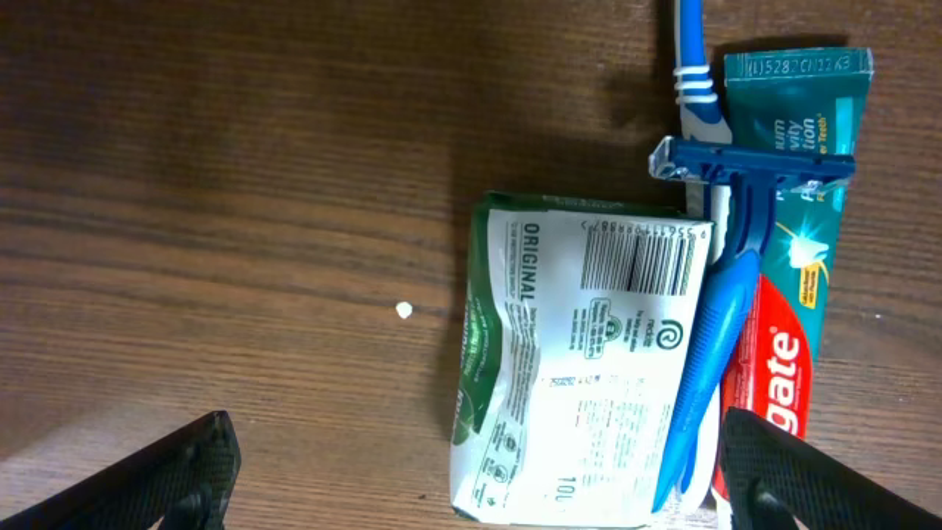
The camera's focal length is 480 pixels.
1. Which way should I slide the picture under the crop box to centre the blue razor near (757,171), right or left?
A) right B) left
B
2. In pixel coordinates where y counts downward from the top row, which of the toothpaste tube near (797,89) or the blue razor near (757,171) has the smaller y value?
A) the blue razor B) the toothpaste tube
B
